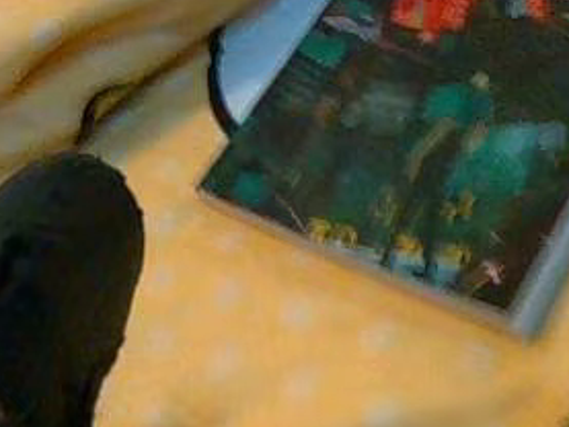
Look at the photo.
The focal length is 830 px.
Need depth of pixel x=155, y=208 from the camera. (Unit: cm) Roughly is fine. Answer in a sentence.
It's 32 centimetres away.
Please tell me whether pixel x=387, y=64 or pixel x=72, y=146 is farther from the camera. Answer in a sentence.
Pixel x=72, y=146, it's more distant.
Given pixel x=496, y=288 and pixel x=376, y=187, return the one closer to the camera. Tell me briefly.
Should be pixel x=496, y=288.
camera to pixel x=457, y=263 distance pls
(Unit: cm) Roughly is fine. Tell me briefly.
24 centimetres or so.
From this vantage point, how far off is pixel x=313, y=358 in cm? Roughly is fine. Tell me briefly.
25 centimetres, roughly.
